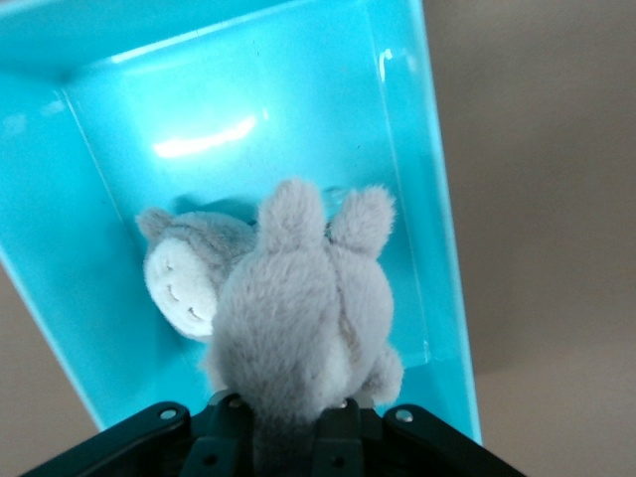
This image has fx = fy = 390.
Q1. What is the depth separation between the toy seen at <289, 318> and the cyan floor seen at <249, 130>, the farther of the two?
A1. 16.0 cm

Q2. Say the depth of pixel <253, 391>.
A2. 11.7 cm

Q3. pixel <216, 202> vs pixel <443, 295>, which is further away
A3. Pixel <216, 202>

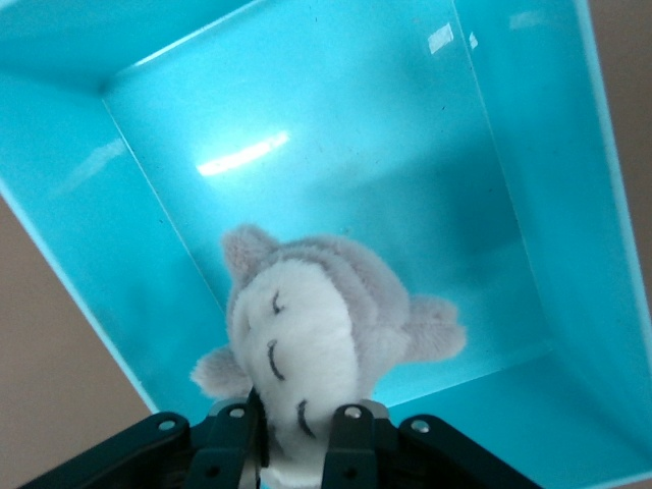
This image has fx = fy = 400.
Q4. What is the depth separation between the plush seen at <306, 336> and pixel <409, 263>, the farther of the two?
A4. 15.7 cm

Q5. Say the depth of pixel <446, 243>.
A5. 27.4 cm

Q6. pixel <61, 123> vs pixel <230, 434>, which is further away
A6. Pixel <61, 123>

